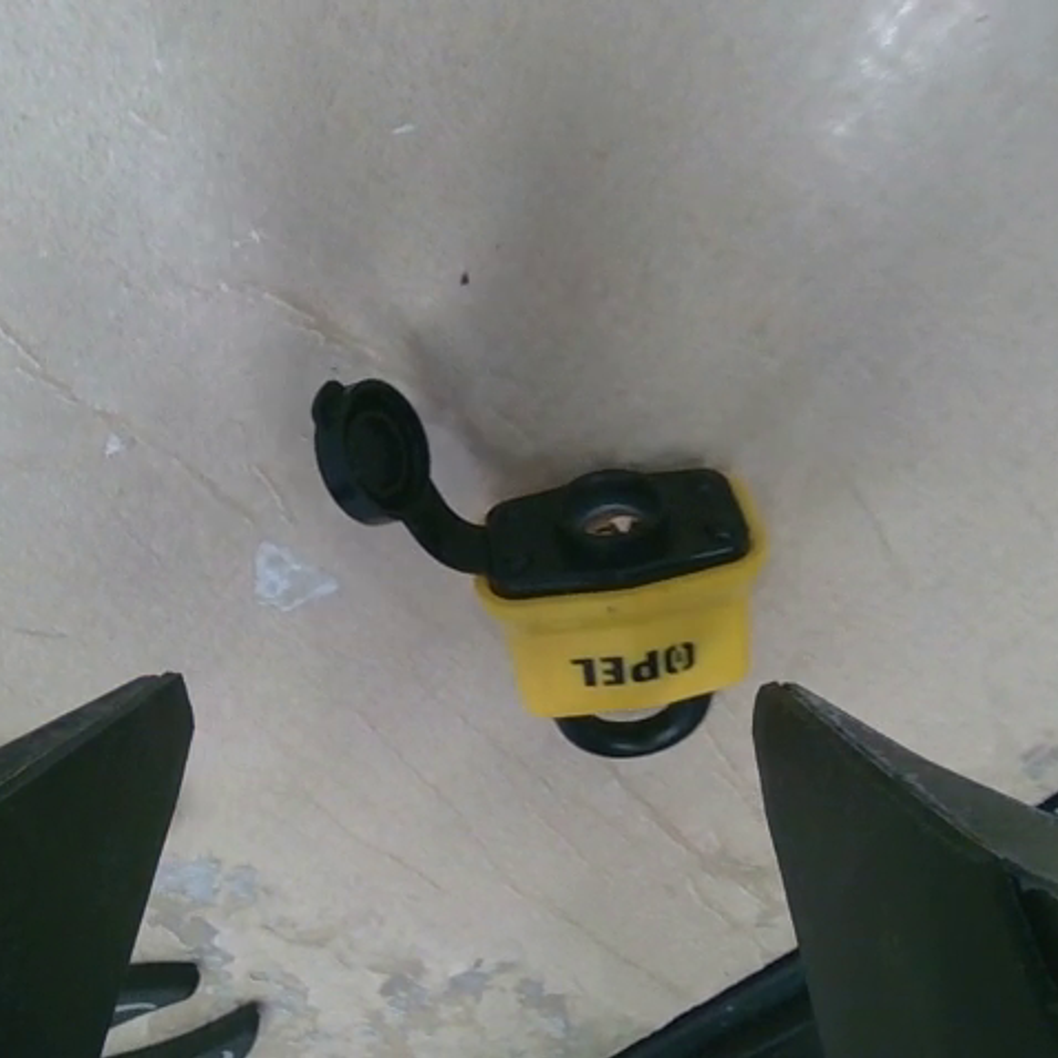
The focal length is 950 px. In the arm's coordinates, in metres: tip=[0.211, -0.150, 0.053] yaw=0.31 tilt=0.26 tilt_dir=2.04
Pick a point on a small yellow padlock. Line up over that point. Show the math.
Small yellow padlock: at (612, 563)
Where the gripper would land: (485, 538)
Offset right in the picture ≈ 0.022 m
Offset up in the picture ≈ 0.013 m (measured parallel to the ground, though from here the point appears below the landing spot)
Picture right, in the arm's axes = (cos(yaw), sin(yaw)) = (cos(0.31), sin(0.31)) = (0.952, 0.305)
Picture up, in the arm's axes = (-sin(yaw), cos(yaw)) = (-0.305, 0.952)
Move = offset right * picture right + offset up * picture up = 0.022 * (0.952, 0.305) + 0.013 * (-0.305, 0.952) = (0.017, 0.019) m
New position = tip + move = (0.211, -0.150) + (0.017, 0.019) = (0.228, -0.131) m
Length of the move = sqrt(0.017^2 + 0.019^2) = 0.025 m
Lined up before moving (within 0.02 m)? 0.025 >= 0.02, so no
